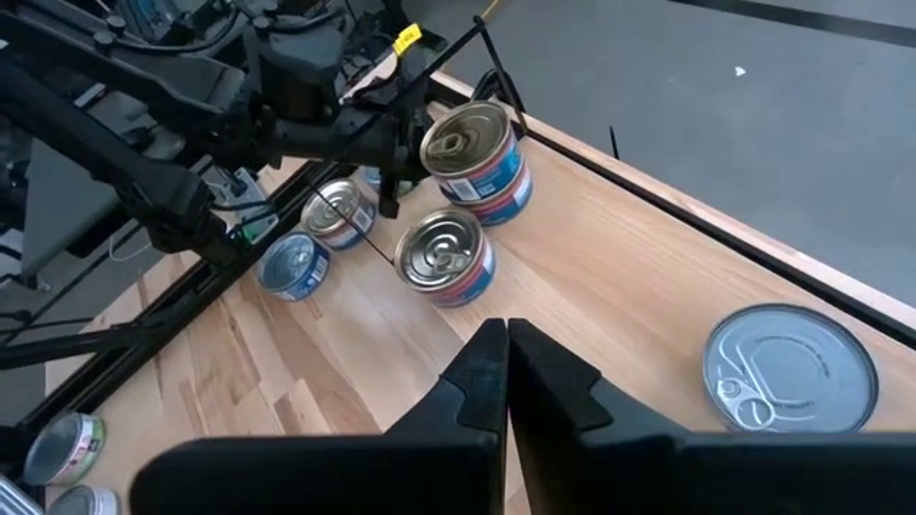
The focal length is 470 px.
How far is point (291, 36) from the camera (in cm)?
37.2
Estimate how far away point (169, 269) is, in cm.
72.7
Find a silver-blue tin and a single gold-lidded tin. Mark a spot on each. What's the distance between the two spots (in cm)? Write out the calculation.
Silver-blue tin: at (792, 368), depth: about 26.7 cm
Single gold-lidded tin: at (447, 258), depth: about 40.7 cm
Difference in the image plane: about 21.5 cm
Depth difference = 40.7 - 26.7 = 14.0 cm
Distance = sqrt(difference in the image plane^2 + depth difference^2) = sqrt(21.5^2 + 14.0^2) = 25.7 cm
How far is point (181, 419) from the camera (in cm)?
55.3
